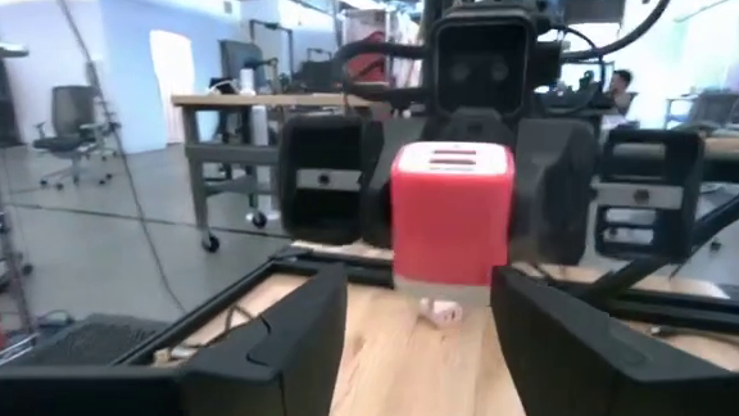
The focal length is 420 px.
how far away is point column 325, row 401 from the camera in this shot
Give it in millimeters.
82 mm
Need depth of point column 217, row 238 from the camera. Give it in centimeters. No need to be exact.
300 cm
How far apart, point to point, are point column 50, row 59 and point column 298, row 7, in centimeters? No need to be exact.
284 cm
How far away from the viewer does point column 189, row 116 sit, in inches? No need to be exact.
100 in
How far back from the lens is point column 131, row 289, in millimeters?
2229 mm
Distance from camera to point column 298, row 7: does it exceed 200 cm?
yes
